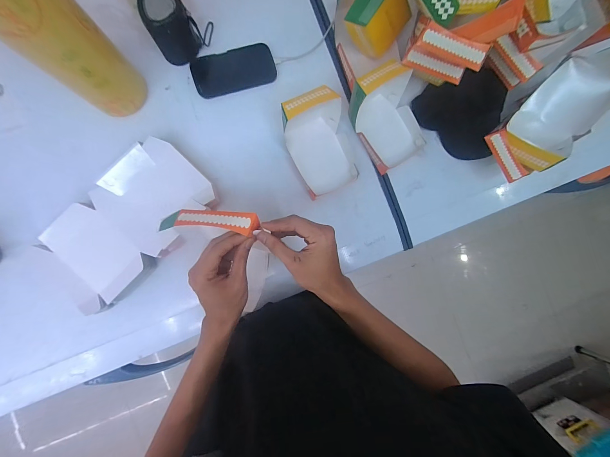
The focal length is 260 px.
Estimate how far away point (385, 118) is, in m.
0.473
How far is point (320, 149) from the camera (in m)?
0.459
